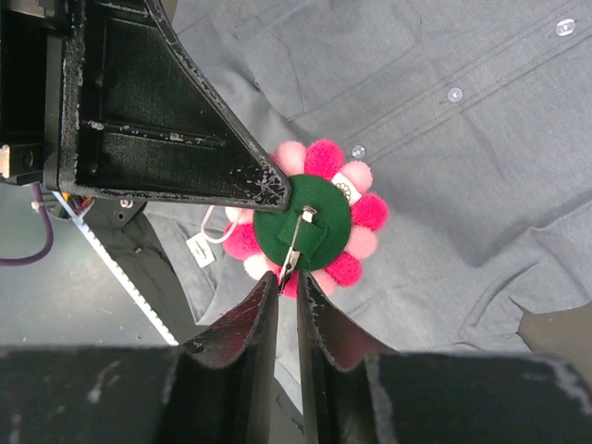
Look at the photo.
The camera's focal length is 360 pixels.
> Where does the garment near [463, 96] sit laterally compared with the fingertips?
14.0 centimetres to the right.
> How far sideways must you move the gripper to be aligned with the pale button near [566, 27]?
20.5 centimetres to the right.
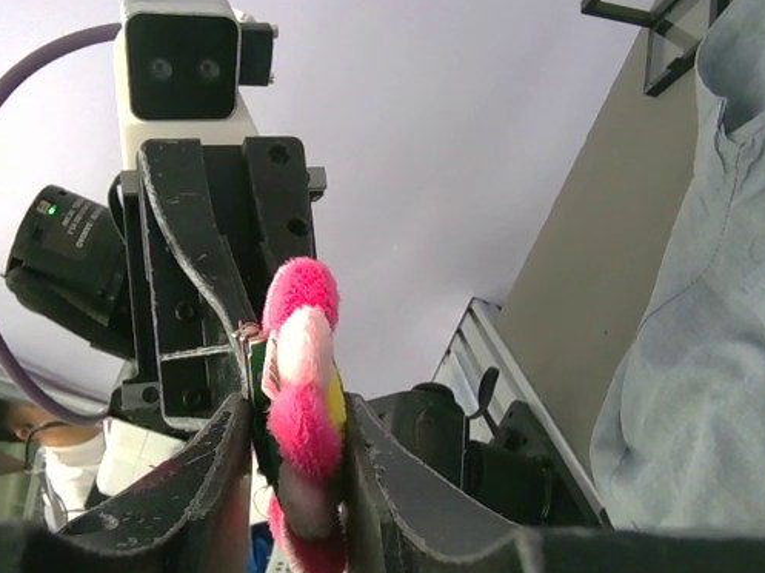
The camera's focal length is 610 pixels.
> Where does the garment near [701, 439] sit laterally compared with the fingertips?
19.7 centimetres to the right.
